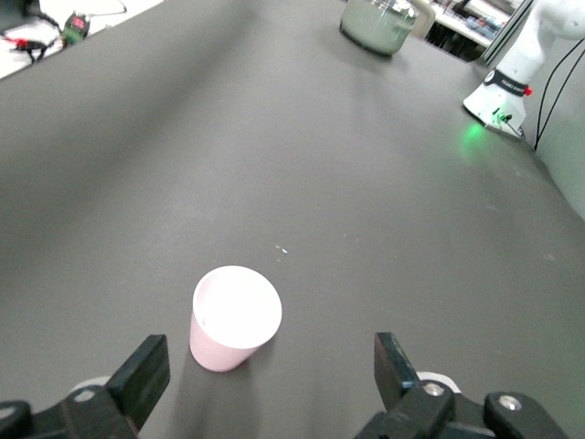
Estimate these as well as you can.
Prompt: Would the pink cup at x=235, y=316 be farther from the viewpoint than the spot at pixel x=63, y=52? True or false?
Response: False

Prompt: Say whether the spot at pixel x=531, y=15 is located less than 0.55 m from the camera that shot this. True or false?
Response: False

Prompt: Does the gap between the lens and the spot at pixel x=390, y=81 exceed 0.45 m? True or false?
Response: True

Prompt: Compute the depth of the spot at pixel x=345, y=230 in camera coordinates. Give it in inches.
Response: Roughly 21.2 in from the viewpoint.

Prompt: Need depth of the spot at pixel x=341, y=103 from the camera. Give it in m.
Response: Depth: 0.843 m.

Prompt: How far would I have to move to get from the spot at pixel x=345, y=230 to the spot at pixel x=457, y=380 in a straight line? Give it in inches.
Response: About 9.6 in, straight-line.

